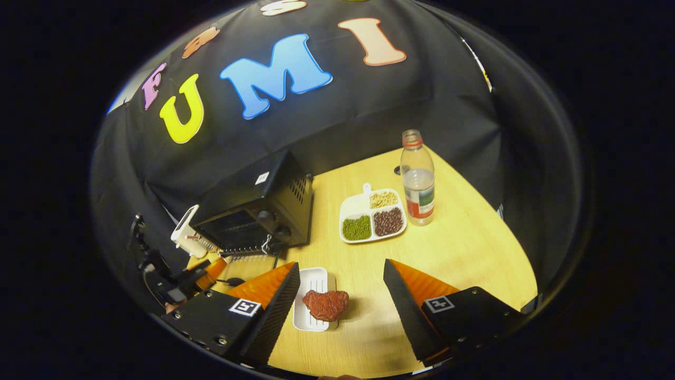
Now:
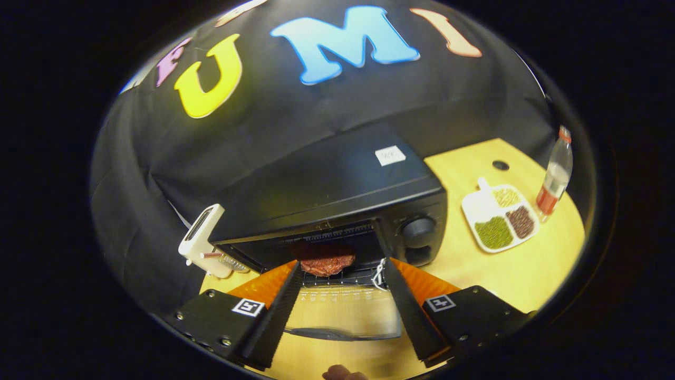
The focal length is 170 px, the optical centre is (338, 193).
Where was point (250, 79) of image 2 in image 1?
[210, 115]
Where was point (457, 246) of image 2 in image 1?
[329, 235]
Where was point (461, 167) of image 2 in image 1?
[364, 174]
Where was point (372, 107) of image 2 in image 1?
[290, 132]
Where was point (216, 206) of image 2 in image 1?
[196, 206]
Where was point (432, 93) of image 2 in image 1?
[338, 113]
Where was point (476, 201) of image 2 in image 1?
[354, 202]
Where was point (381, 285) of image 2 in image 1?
[269, 251]
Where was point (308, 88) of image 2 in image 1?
[248, 121]
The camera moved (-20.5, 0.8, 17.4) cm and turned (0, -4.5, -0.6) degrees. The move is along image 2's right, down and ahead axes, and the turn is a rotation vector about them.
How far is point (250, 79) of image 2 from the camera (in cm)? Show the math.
Same point in image 1: (210, 115)
Lens distortion: too large to triangulate
Depth ≈ 31.4 cm
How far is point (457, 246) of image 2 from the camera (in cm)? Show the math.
Same point in image 1: (329, 235)
Lens distortion: too large to triangulate
Depth ≈ 23.4 cm
